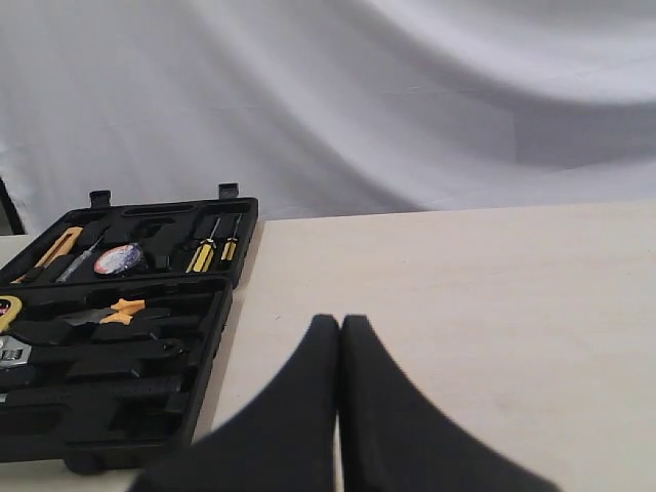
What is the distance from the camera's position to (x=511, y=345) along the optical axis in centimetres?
43.7

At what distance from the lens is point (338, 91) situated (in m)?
0.777

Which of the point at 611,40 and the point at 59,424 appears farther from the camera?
the point at 611,40

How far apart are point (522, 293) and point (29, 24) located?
808 mm

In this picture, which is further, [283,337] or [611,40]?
[611,40]

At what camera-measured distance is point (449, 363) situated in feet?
1.391

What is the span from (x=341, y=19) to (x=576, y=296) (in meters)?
0.487

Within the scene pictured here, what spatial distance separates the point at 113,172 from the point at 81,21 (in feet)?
0.819

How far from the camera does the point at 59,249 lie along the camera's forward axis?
25.31 inches

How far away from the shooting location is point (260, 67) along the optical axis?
776mm

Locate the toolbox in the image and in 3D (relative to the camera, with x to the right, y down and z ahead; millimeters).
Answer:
(209, 338), at (-103, 101, 444)

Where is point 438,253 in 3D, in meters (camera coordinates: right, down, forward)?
(0.130, 0.035, 0.593)

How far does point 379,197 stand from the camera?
84.8 centimetres

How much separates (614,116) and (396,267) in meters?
0.435

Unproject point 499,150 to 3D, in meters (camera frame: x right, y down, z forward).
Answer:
(0.267, -0.114, 0.787)

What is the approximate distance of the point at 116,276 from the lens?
559 millimetres

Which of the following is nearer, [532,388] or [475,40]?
[532,388]

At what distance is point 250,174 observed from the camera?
864mm
